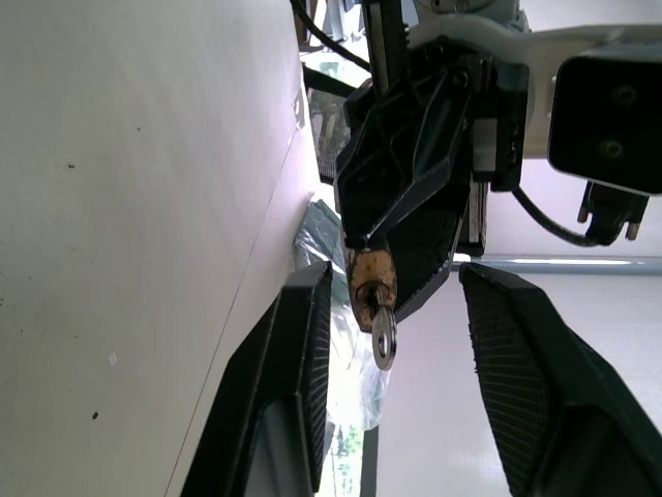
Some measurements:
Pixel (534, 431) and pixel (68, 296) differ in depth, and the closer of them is pixel (534, 431).
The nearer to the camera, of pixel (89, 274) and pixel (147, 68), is pixel (89, 274).
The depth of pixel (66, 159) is 18.3 cm.
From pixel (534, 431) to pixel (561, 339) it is 1.6 cm.
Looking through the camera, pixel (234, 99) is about 38.7 cm away.
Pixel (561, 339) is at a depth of 6.8 cm.
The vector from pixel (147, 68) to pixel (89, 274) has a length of 13.1 cm.
